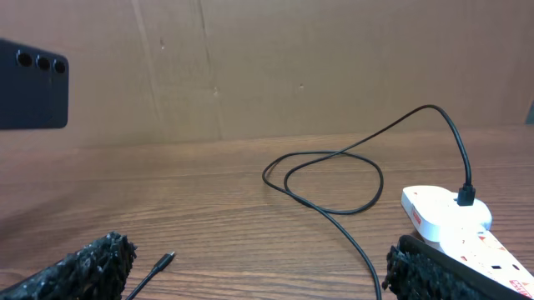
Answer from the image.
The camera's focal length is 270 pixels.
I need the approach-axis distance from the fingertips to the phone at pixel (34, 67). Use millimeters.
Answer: approximately 179 mm
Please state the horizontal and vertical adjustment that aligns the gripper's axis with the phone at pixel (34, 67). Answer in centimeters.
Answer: left 21.0 cm, then up 3.7 cm
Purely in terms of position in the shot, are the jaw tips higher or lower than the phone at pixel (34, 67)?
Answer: lower
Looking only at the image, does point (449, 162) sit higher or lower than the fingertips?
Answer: higher
